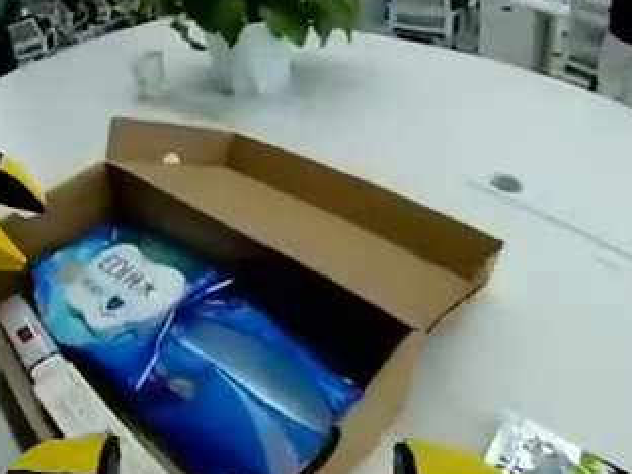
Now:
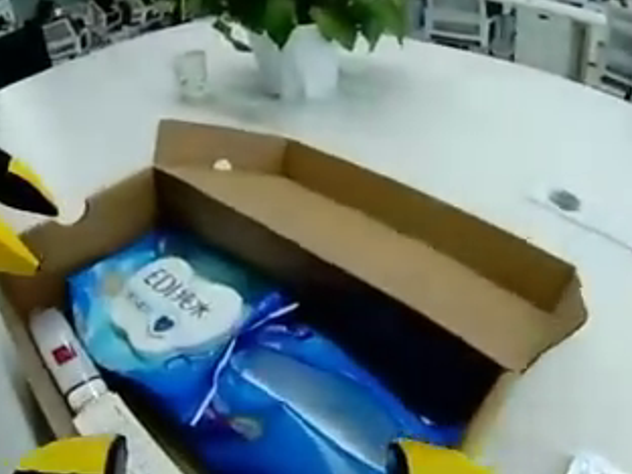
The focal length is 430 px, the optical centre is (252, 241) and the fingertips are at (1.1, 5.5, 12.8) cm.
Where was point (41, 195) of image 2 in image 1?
[29, 192]
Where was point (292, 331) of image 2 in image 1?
[226, 303]
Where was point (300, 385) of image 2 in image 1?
[230, 349]
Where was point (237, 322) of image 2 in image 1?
[179, 298]
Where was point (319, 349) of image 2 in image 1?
[247, 317]
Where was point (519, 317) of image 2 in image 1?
[435, 284]
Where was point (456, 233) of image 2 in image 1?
[388, 215]
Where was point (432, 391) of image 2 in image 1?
[350, 353]
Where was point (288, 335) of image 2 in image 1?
[222, 306]
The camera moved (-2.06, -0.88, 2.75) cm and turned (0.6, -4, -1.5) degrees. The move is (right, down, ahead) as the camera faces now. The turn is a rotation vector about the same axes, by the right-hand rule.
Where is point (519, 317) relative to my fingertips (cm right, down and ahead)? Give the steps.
Match in image 1: (435, 284)
Lens distortion: too large to triangulate
Depth by eye: about 22.1 cm
Right of the camera: about 16.1 cm
Down from the camera: about 4.6 cm
Offset = (right, down, depth) - fingertips = (16.1, 4.6, 22.1) - (1.1, 5.5, 12.8) = (15.0, -0.9, 9.3) cm
Would the fingertips close on that exact spot? no
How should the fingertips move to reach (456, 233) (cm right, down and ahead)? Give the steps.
Match in image 1: (388, 215)
Lens distortion: too large to triangulate
Depth by eye: about 30.2 cm
Right of the camera: about 15.6 cm
Down from the camera: about -0.6 cm
Offset = (right, down, depth) - fingertips = (15.6, -0.6, 30.2) - (1.1, 5.5, 12.8) = (14.5, -6.1, 17.4) cm
Would the fingertips close on that exact spot? no
